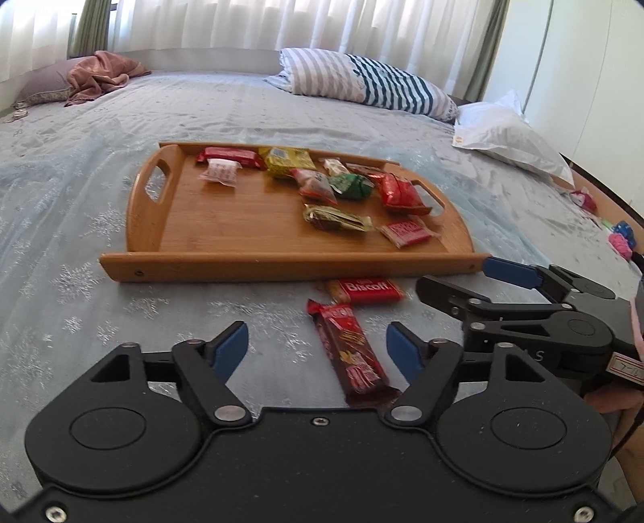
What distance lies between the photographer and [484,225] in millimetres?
409

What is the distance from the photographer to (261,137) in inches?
19.65

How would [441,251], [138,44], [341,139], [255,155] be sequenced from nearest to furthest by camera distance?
[441,251]
[255,155]
[341,139]
[138,44]

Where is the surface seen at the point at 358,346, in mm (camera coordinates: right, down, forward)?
(24, 59, 183)

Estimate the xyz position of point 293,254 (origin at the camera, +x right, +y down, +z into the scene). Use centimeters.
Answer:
(-2.1, 0.0, 23.1)

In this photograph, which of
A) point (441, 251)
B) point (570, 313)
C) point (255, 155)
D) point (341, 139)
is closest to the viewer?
point (570, 313)

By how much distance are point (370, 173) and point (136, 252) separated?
0.312 metres

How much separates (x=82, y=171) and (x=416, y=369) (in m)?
0.415

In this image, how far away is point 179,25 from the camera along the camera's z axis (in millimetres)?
1108

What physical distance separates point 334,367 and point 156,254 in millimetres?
148

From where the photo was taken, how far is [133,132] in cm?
44.1

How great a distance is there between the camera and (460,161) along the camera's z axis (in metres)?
0.739

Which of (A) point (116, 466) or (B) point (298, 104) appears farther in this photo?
(B) point (298, 104)

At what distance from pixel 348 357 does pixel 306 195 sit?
21.6 cm

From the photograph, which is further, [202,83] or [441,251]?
[202,83]

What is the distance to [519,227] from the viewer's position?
18.65 inches

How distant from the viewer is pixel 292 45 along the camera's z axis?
1336 mm

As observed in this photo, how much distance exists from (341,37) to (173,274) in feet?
5.487

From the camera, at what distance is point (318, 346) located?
0.197 meters

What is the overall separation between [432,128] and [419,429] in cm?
123.6

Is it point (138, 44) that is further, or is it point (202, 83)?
point (138, 44)

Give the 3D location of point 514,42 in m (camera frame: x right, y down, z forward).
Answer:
(1.118, -1.212, 1.126)

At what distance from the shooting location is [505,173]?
796 millimetres
